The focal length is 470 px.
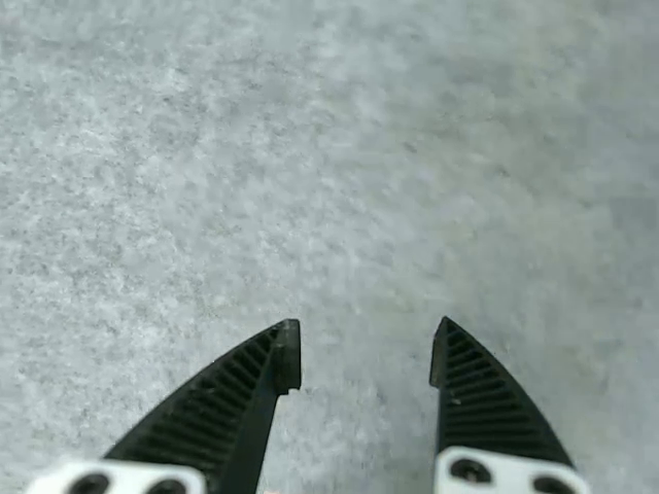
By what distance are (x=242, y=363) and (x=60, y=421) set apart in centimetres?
20.1

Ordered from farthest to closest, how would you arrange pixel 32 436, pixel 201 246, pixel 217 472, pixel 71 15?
pixel 32 436, pixel 201 246, pixel 71 15, pixel 217 472

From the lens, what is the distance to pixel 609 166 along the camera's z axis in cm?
19.1

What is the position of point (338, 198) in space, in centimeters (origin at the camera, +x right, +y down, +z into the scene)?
(0.8, -1.9, 19.6)

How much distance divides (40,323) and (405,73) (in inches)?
7.89

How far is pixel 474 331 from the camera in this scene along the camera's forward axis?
0.228 metres

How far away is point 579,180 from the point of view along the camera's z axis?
193 millimetres

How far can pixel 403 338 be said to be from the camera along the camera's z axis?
0.754 ft

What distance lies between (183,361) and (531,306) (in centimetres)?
17.1

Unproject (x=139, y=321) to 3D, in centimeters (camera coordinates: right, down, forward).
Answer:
(-8.6, 3.7, 22.5)

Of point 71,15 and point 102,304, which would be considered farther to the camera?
point 102,304

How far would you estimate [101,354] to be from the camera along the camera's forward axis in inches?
9.20

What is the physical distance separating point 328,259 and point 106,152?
0.102 metres

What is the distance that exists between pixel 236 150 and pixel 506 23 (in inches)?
4.28

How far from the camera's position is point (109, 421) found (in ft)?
0.834

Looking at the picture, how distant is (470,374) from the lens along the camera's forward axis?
101mm

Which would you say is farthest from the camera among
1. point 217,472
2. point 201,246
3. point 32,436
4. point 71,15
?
point 32,436

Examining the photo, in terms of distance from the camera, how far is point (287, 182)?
19.3 cm

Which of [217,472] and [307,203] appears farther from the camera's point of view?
[307,203]

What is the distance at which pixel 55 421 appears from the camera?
25.4 cm

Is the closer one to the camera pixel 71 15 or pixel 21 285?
pixel 71 15

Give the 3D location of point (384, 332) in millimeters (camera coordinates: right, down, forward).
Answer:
(32, 43, 228)

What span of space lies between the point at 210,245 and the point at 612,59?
0.567 feet
